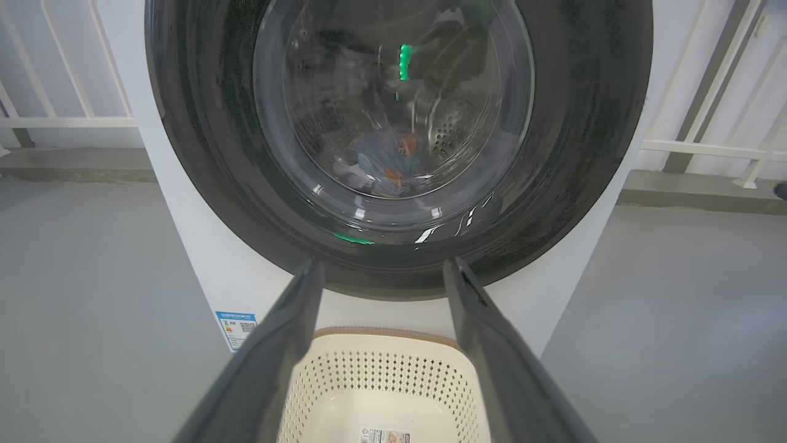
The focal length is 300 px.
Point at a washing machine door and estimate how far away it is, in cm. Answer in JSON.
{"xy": [203, 153], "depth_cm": 30.0}
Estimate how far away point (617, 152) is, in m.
0.281
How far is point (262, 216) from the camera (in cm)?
34.5
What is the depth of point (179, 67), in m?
0.257
